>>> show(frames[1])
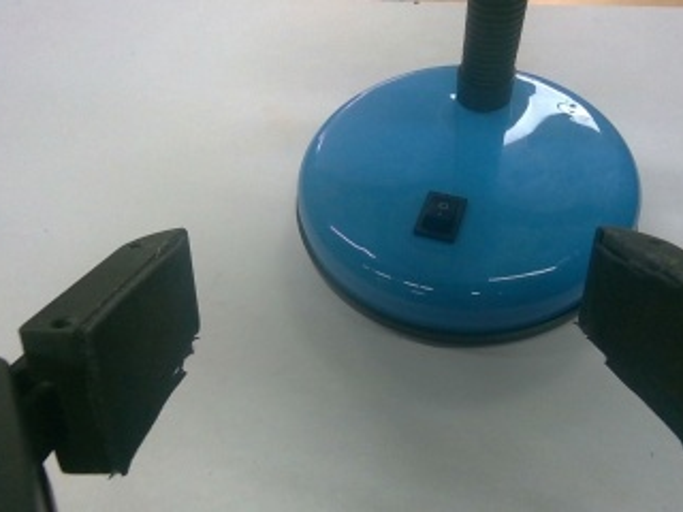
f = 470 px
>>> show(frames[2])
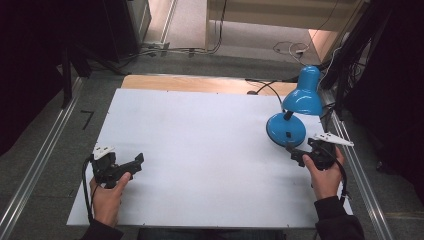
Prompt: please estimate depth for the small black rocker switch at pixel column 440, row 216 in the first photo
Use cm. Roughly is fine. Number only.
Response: 17

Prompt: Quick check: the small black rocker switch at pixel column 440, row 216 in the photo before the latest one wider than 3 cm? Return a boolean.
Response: false

